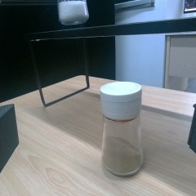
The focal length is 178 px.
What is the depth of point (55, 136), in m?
0.466
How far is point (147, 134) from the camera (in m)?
0.434
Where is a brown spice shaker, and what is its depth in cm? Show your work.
Pixel: (120, 127)
Edge pixels: (120, 81), (122, 175)
Span in the image = √((122 - 120)² + (175 - 81)²) = 94 px
Real span ≈ 16.6 cm
Depth = focal length · real span / span in the image = 178 · 16.6 / 94 = 31.4 cm
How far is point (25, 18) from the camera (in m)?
1.407
